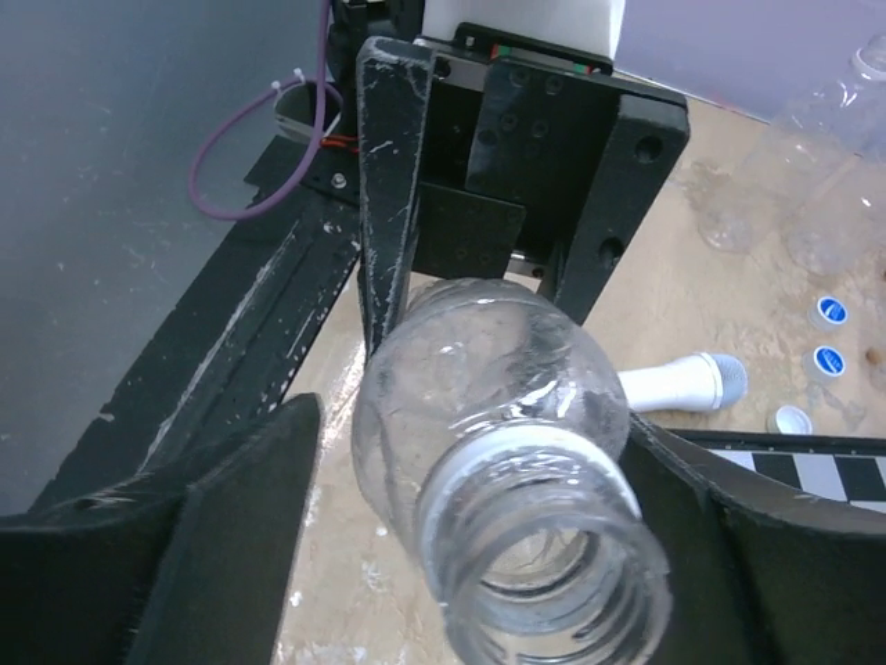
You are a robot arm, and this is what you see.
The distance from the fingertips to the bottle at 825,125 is 44.2 cm.
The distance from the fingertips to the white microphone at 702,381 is 33.0 cm.
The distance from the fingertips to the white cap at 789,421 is 40.9 cm.
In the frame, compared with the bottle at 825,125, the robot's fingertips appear lower.
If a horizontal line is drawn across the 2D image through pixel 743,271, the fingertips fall below it.
